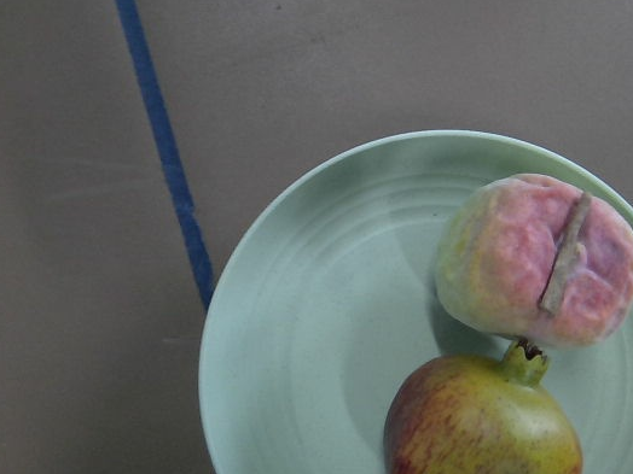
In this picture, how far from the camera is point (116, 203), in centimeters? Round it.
~29 cm.
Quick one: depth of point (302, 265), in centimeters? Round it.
~27 cm.
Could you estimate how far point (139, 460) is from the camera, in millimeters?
~278 mm.
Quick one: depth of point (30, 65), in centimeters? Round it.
~29 cm.
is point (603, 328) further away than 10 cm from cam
Yes.
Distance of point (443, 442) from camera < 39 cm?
Yes.
